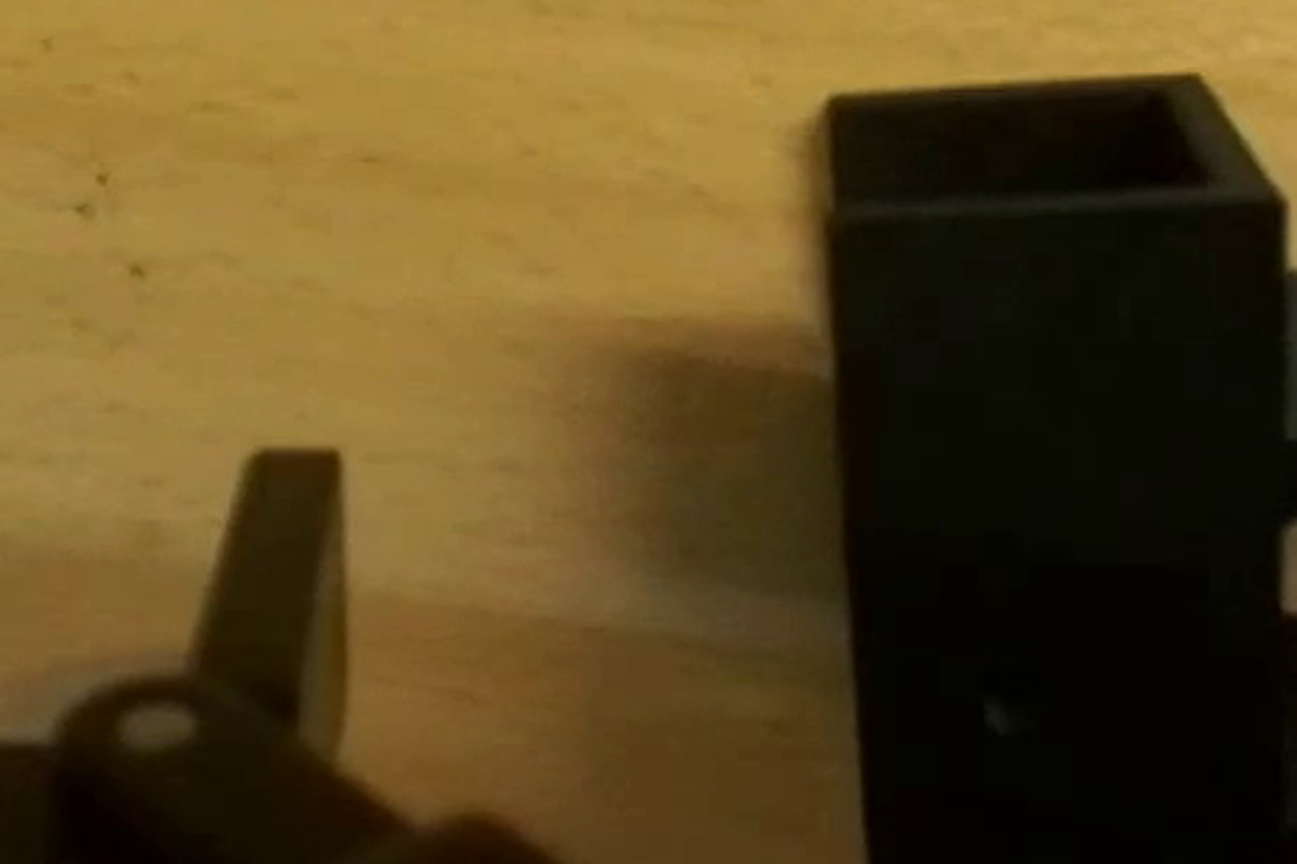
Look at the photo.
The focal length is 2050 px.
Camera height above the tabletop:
174 millimetres
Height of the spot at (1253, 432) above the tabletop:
36 millimetres
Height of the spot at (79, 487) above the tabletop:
0 millimetres
